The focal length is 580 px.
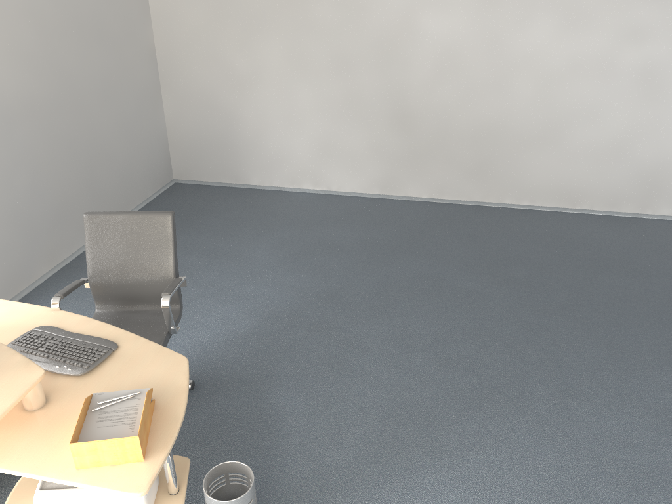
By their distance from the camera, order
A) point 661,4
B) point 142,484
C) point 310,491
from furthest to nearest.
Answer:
point 661,4 → point 310,491 → point 142,484

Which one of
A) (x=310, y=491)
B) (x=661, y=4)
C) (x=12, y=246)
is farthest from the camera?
(x=661, y=4)

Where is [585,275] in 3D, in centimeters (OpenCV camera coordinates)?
(199, 19, 464)

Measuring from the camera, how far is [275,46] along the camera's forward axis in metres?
5.70

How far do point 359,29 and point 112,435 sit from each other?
4503 millimetres

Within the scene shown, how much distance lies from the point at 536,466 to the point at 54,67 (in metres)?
4.39

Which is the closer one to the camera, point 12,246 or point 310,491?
point 310,491

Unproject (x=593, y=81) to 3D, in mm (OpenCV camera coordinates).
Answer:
(2316, -1537, 5233)

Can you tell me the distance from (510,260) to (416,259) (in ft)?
2.60

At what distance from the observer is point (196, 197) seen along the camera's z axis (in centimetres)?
618

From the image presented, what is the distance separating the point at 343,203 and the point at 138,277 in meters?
3.11

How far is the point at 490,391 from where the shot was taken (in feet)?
11.2

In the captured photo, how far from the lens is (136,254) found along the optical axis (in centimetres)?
318

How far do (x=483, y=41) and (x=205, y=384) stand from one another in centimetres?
389

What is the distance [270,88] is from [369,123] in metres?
1.07

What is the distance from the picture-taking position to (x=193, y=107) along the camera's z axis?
6.18 metres

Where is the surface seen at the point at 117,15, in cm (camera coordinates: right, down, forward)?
(-199, -215, 528)

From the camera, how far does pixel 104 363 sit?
2.50 meters

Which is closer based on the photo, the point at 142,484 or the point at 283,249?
the point at 142,484

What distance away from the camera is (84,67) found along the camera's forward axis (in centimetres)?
490

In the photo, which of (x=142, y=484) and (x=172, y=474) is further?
(x=172, y=474)

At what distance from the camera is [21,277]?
4.41 m

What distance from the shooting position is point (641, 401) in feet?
10.9
